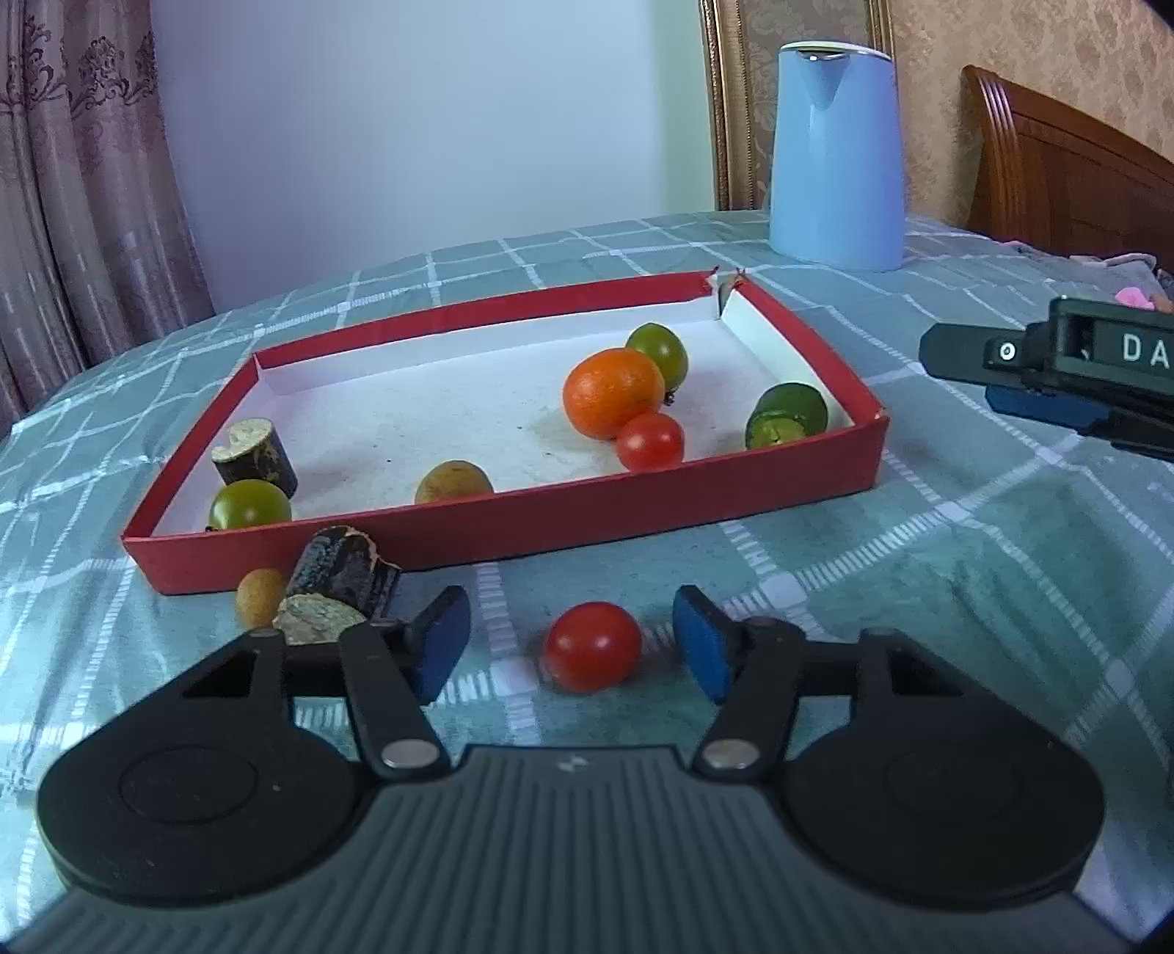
(1) Mirror this picture across its horizontal midline: is the small tan fruit at (x=259, y=588) now right or left of centre?
Solution: left
(2) Which of the image's two halves, left or right, should you print if you want the small tan fruit at (x=259, y=588) out of the print?
Solution: right
